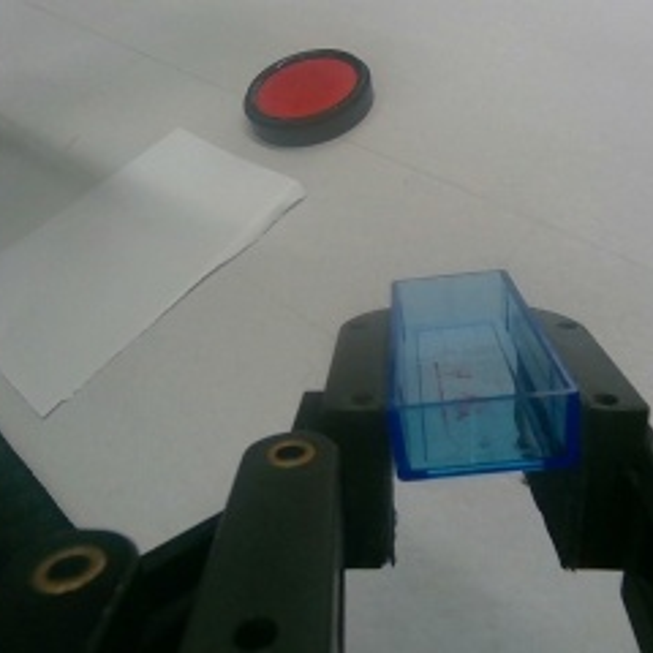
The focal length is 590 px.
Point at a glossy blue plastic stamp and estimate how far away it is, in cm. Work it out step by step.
Location: (480, 406)
Edges: (392, 379), (560, 366)
Size in pixels = √((560 − 392)² + (379 − 366)²) = 169 px
Real size ≈ 2.3 cm
Depth = focal length × real size ÷ size in pixels = 590 × 2.3 ÷ 169 = 8.0 cm
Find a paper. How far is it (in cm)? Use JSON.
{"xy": [58, 303], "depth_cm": 26.4}
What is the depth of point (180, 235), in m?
0.277
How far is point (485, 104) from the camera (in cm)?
29.7
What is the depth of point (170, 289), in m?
0.258
